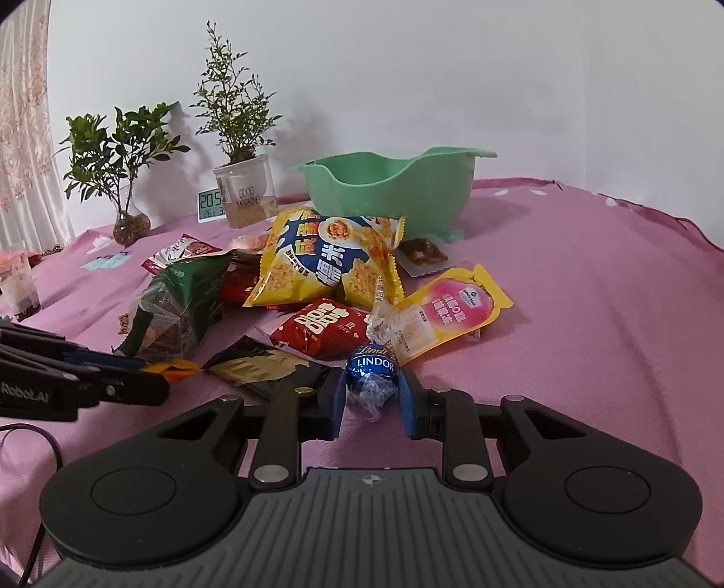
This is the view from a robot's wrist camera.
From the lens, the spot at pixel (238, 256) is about 0.26 m away.
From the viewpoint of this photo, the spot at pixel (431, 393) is 0.10 m away.
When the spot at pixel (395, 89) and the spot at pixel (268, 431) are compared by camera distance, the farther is the spot at pixel (395, 89).
